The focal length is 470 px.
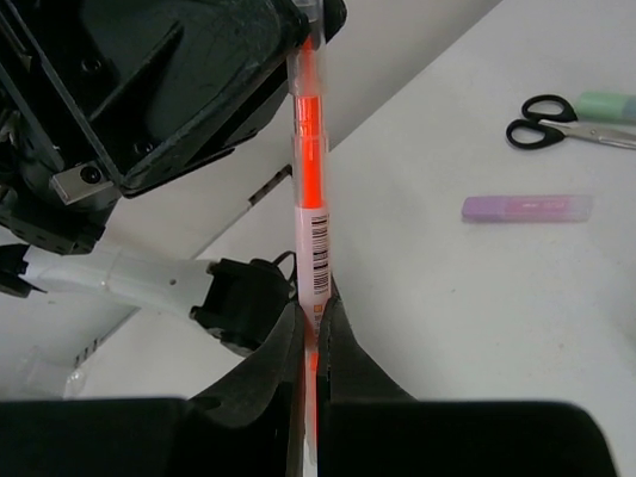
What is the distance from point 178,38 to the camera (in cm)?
12.8

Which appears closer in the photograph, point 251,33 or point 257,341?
point 251,33

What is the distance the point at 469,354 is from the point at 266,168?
46.2 cm

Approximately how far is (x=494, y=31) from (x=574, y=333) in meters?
0.412

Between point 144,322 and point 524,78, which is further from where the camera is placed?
point 144,322

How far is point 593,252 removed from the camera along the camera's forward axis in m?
0.378

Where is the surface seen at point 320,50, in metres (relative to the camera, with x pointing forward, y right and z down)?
(0.114, 0.001, -0.045)

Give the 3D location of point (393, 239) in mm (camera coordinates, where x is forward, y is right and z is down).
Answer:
(536, 86, 1)

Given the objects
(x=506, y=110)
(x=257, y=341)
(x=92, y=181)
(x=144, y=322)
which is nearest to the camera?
(x=92, y=181)

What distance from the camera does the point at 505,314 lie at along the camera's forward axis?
0.403 meters

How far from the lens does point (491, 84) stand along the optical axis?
21.72 inches

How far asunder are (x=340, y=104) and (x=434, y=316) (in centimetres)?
38.4

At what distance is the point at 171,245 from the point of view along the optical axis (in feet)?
2.674

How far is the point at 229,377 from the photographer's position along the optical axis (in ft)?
0.286

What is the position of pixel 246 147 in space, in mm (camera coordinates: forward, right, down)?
(724, -108, -138)

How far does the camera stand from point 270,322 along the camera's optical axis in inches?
17.25

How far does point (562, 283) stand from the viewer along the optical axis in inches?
15.05

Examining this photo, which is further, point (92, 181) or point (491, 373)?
point (491, 373)

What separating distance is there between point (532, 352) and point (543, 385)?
0.028 m

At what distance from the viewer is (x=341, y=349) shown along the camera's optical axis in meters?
0.100

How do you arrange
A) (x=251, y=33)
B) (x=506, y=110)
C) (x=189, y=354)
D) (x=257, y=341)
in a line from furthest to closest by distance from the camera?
(x=189, y=354) > (x=506, y=110) > (x=257, y=341) > (x=251, y=33)

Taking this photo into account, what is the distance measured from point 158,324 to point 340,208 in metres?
0.394

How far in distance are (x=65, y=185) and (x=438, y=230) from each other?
40.2cm
